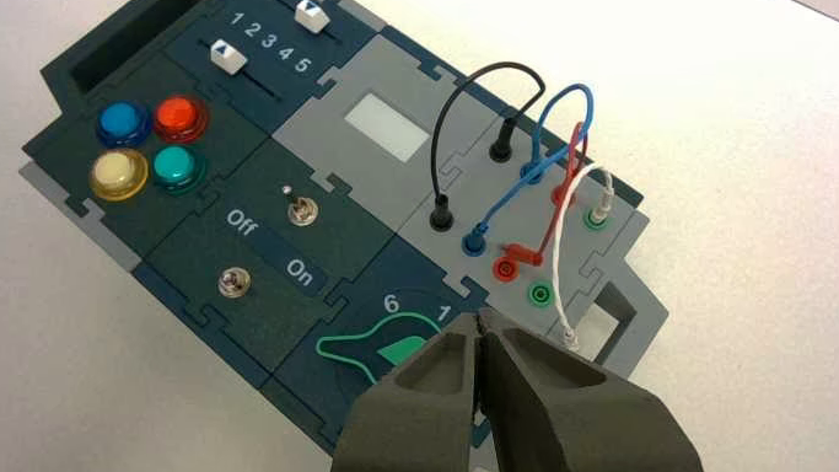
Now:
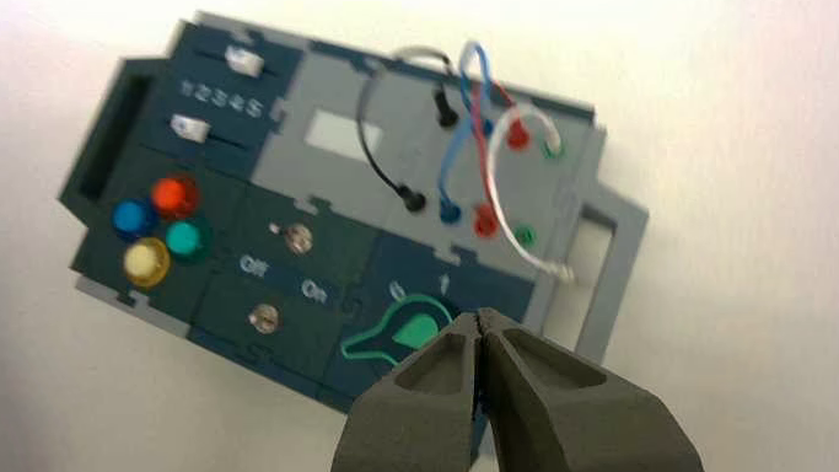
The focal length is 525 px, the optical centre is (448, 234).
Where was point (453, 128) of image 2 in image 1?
[504, 162]
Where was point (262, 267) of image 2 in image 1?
[250, 225]
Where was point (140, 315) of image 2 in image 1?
[86, 228]
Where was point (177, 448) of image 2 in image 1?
[49, 395]
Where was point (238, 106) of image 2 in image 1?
[286, 56]
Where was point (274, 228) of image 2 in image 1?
[280, 190]
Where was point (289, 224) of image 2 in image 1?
[298, 192]
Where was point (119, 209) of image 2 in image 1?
[111, 108]
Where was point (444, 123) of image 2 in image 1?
[496, 154]
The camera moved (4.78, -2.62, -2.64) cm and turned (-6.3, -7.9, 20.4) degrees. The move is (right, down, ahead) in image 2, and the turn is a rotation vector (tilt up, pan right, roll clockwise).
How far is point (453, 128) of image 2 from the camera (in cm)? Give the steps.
In image 1: (504, 162)
Lens distortion: small
Corrected for the turn = (504, 162) rotated by (6.3, 7.9, -20.4) degrees = (539, 72)
Disparity in x = 539 − 453 = 86 px
Pixels from centre = 539 − 448 = 91 px
Depth = (focal length × move right − pixels from centre × move ahead) ÷ disparity = (525 × 4.78 − 91 × (-2.64)) ÷ 86 = (2509.5 − (-240.24)) ÷ 86 = 2749.74 ÷ 86 = 32.0 cm
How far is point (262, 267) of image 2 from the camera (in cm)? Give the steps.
In image 1: (250, 225)
Lens distortion: small
Corrected for the turn = (250, 225) rotated by (6.3, 7.9, -20.4) degrees = (326, 224)
Disparity in x = 326 − 262 = 64 px
Pixels from centre = 326 − 448 = -122 px
Depth = (focal length × move right − pixels from centre × move ahead) ÷ disparity = (525 × 4.78 − (-122) × (-2.64)) ÷ 64 = (2509.5 − 322.08) ÷ 64 = 2187.42 ÷ 64 = 34.2 cm
